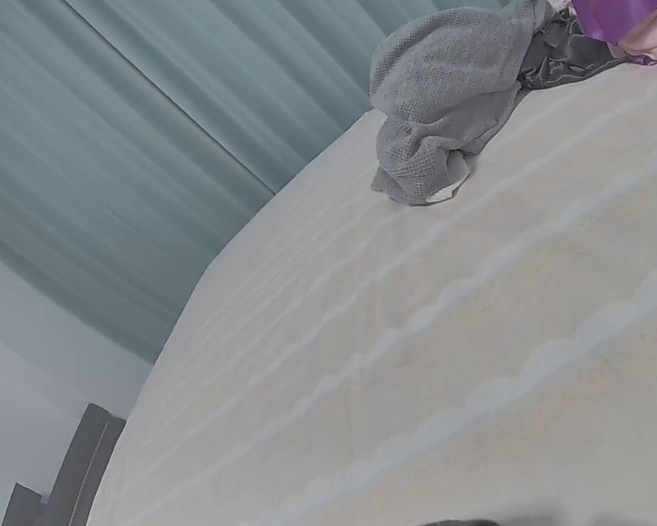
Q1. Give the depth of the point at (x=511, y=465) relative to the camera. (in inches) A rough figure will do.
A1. 4 inches or so.

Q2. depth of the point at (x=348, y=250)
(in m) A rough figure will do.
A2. Depth: 0.38 meters.

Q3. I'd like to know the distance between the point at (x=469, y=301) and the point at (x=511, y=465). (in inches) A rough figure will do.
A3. It comes to 4 inches.

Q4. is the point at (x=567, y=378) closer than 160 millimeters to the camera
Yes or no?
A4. Yes.

